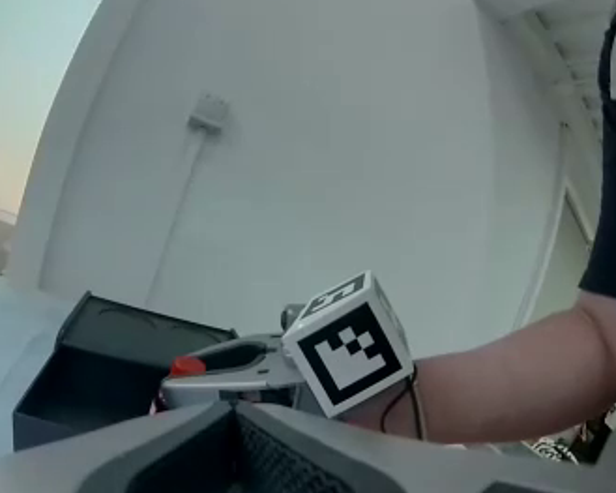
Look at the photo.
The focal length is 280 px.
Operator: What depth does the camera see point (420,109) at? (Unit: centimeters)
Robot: 96.9 cm.
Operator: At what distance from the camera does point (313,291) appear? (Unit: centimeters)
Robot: 86.2 cm.
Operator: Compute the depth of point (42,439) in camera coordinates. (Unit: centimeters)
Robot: 12.4 cm.
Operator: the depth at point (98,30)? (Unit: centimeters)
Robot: 47.6 cm.
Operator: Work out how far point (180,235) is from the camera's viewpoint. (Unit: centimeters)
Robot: 65.9 cm.
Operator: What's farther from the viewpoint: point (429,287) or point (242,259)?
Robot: Point (429,287).
